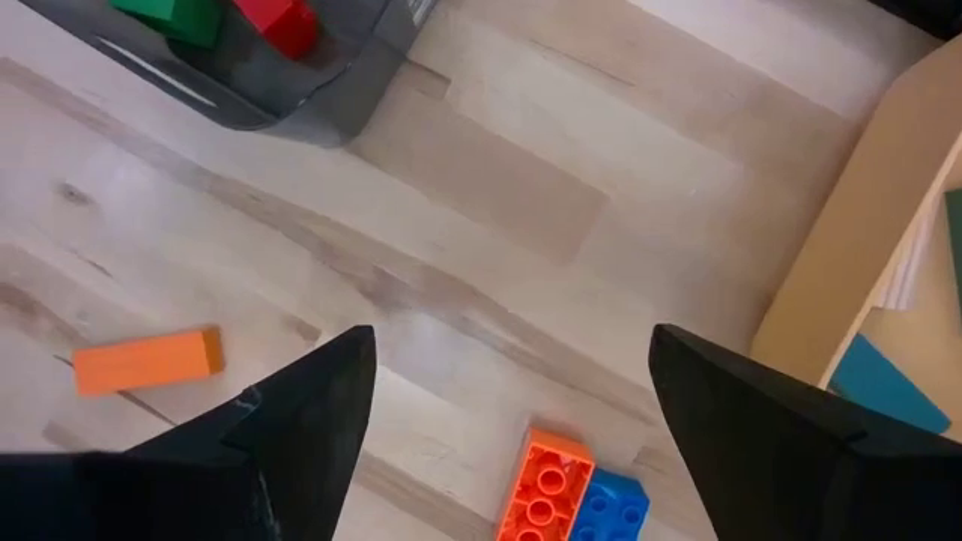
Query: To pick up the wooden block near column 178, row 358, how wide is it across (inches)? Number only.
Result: 0.9
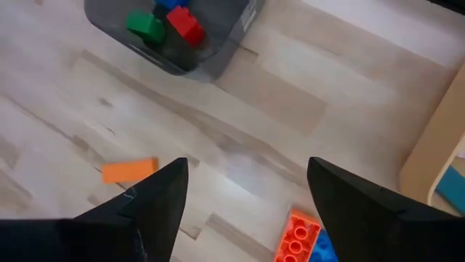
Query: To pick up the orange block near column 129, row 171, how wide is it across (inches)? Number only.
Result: 0.9
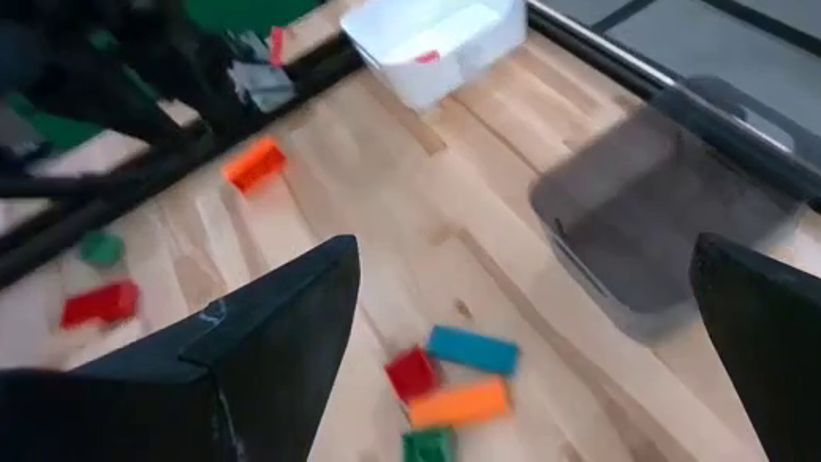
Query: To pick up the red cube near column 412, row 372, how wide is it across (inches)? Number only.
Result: 1.3
